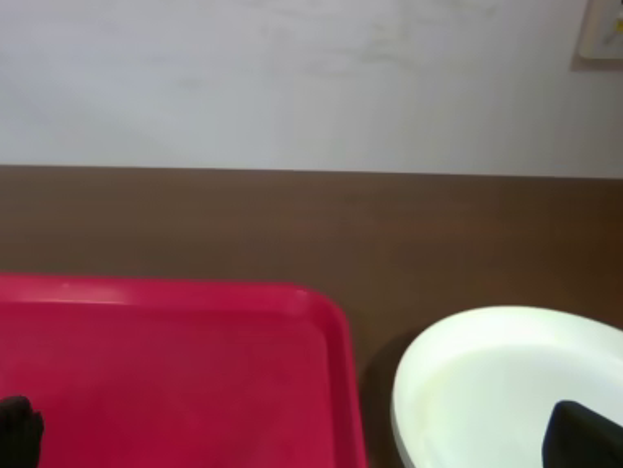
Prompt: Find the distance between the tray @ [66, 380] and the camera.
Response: 320mm

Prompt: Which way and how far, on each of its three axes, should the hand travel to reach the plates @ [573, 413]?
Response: 47mm to the right, 8mm up and 5mm back

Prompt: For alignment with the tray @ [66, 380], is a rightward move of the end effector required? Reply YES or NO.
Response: NO

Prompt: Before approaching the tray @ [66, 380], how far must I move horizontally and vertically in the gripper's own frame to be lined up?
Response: 136mm to the left and 144mm down

